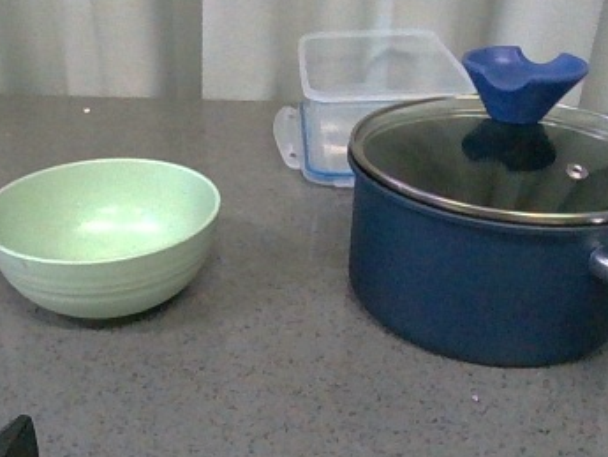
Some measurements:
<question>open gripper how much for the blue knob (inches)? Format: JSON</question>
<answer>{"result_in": 1.8}</answer>
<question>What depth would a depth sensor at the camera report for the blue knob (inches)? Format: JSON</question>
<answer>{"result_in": 13.2}</answer>
